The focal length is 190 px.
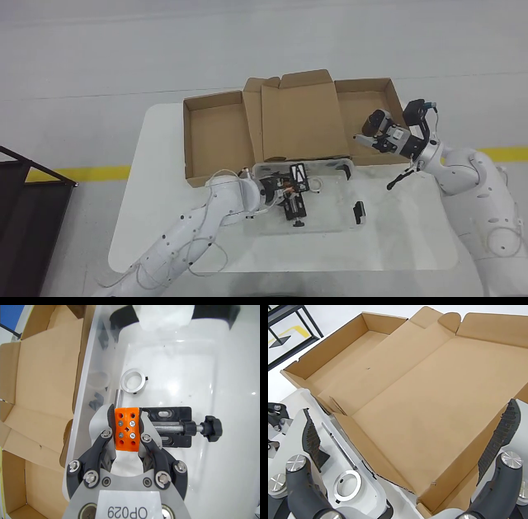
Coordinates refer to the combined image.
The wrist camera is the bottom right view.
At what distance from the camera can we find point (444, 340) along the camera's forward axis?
0.438 m

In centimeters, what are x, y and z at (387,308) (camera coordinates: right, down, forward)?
(-16.2, -135.3, 246.4)

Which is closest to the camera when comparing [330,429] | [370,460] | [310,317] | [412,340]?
[370,460]

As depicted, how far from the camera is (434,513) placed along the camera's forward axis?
259mm

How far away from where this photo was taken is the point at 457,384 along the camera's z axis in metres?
0.325

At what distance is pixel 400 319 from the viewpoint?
0.525 meters

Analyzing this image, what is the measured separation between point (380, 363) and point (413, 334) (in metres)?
0.125

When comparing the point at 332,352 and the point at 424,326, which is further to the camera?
the point at 332,352

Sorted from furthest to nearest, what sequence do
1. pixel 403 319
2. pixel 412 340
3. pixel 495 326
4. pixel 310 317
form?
pixel 310 317, pixel 403 319, pixel 412 340, pixel 495 326

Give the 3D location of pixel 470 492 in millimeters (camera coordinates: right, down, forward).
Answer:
(95, 109, 259)

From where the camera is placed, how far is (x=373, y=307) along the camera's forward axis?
2.619m

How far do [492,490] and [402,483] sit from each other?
0.179 meters

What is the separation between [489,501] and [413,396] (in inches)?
11.37

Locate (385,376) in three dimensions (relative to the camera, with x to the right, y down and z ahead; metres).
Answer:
(-0.032, -0.073, 0.411)

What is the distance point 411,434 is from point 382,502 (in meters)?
0.102

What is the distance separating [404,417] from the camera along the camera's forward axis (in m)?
0.321

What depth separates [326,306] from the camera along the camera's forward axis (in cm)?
328.2

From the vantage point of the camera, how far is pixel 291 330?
311.0 cm

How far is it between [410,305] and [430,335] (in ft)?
7.138

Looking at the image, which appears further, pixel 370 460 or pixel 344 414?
pixel 344 414

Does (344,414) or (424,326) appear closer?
(344,414)

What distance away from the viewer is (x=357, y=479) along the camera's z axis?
0.329 metres

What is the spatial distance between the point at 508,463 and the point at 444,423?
21.0 cm
